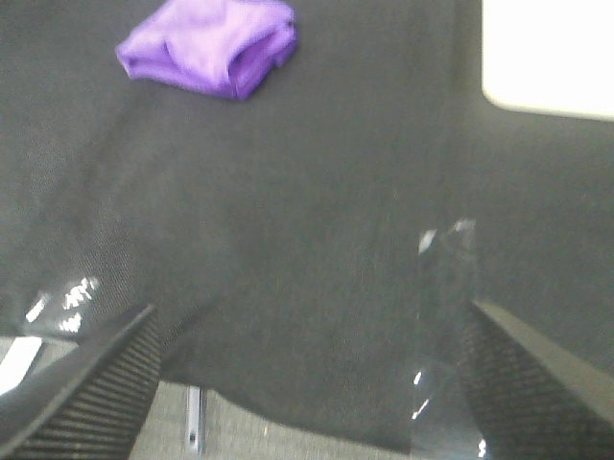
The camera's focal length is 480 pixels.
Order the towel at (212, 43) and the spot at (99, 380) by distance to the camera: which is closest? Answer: spot at (99, 380)
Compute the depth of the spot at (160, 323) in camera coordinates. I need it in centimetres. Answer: 36.9
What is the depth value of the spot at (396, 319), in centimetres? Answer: 36.2
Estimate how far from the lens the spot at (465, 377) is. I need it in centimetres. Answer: 11.7
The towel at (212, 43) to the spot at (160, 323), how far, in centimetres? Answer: 30.1
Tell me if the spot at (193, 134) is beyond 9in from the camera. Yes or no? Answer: Yes
